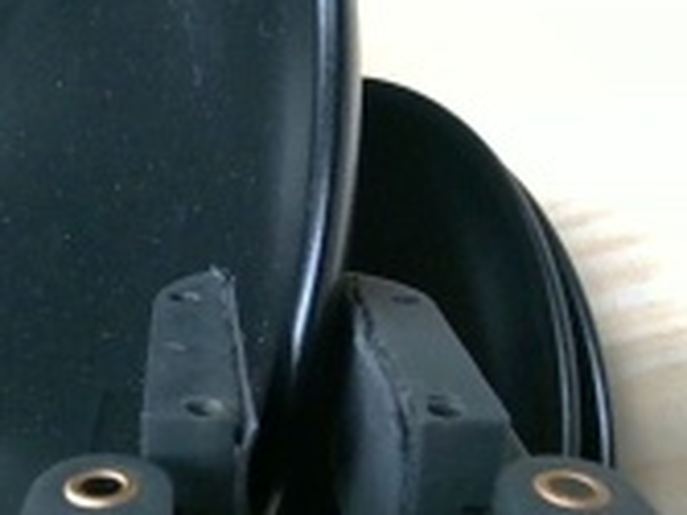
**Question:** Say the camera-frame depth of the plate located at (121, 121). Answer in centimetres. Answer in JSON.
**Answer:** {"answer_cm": 19.2}

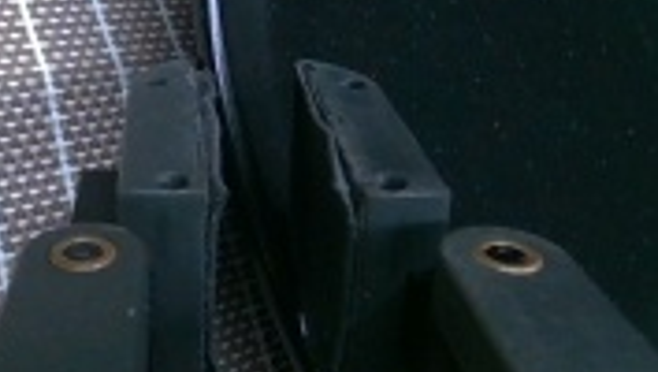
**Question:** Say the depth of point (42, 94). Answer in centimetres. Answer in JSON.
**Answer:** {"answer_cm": 11.2}

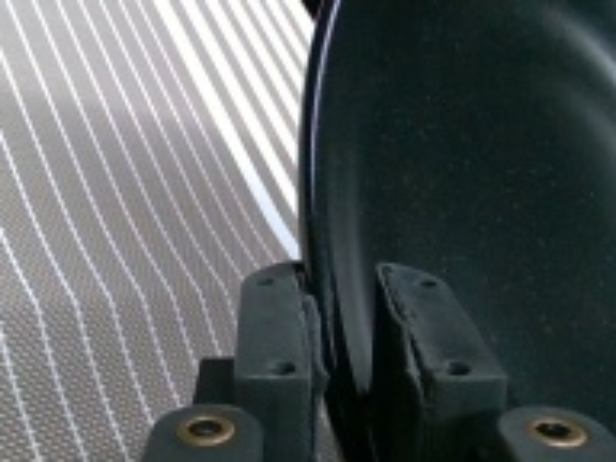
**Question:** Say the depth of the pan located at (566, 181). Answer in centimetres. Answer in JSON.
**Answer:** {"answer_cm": 20.9}

